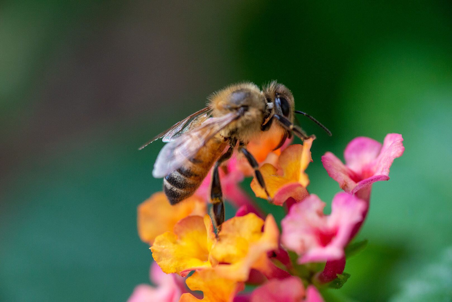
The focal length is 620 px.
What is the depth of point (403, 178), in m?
0.061
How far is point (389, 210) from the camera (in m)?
0.060
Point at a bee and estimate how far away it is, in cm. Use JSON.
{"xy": [221, 134], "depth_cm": 4.7}
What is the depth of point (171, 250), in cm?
4.2
